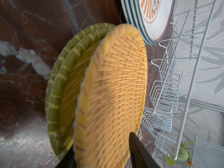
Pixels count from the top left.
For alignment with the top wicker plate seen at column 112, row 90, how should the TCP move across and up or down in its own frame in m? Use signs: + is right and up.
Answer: (0.005, 0.027)
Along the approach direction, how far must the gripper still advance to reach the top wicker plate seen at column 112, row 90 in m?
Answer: 0.040
